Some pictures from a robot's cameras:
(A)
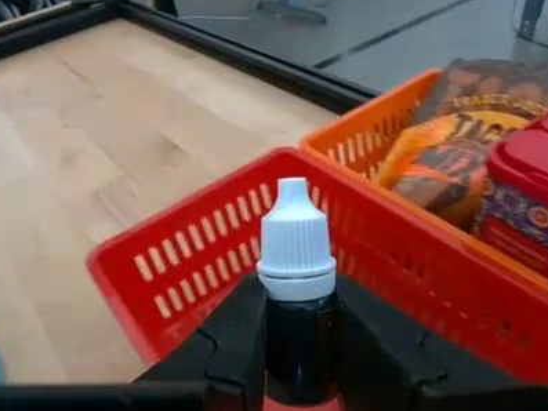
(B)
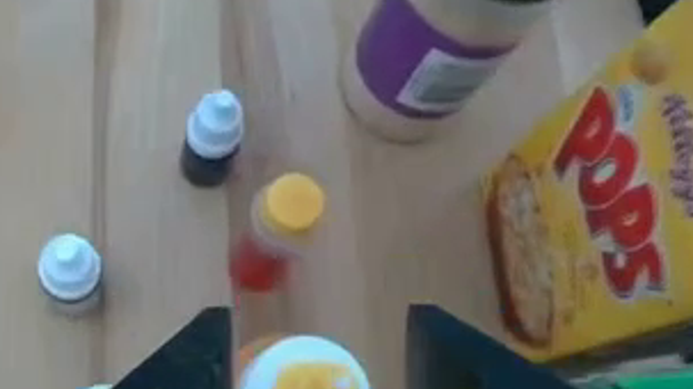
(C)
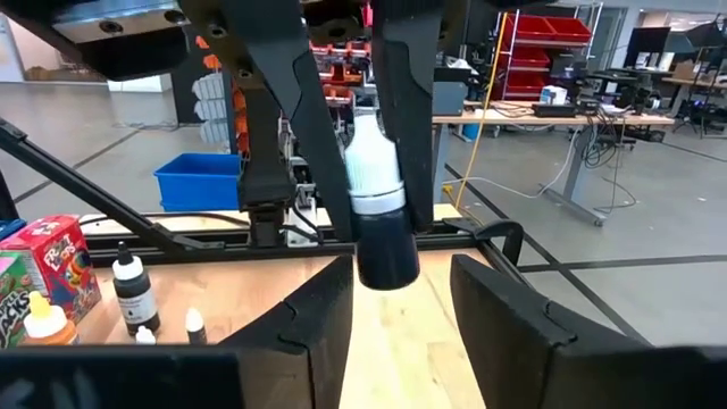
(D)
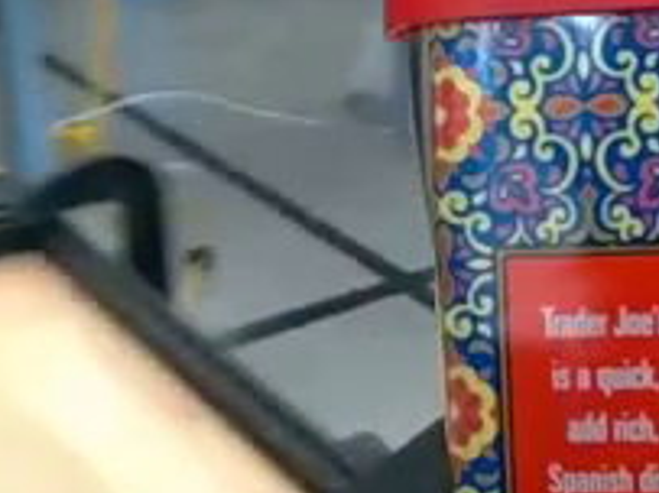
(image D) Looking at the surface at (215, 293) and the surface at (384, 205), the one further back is the surface at (384, 205).
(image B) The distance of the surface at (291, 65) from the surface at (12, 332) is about 14 cm.
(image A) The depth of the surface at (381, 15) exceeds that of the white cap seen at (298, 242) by 273 cm.
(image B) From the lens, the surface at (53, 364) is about 22 cm away.
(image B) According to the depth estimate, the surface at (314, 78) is 28 cm from the camera.
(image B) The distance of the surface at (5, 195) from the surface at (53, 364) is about 6 cm.
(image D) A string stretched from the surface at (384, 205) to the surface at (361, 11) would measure 186 cm.
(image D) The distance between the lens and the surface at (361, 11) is 445 cm.
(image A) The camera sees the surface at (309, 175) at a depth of 21 cm.
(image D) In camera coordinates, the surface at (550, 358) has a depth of 7 cm.
